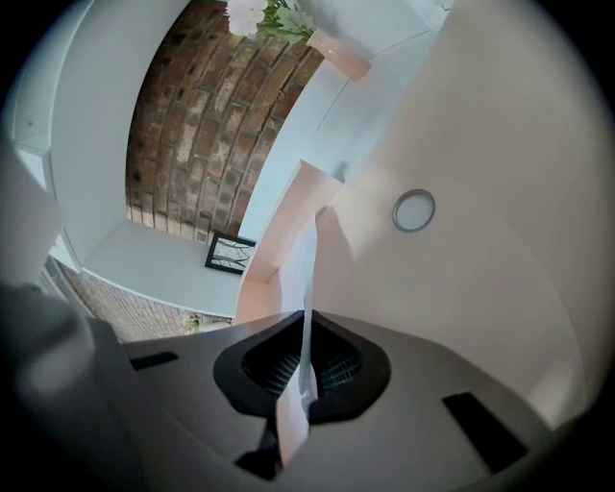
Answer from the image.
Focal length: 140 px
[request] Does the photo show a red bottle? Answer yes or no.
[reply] No.
[request] please estimate depth for pixel (365, 115)
[reply] 15 cm.
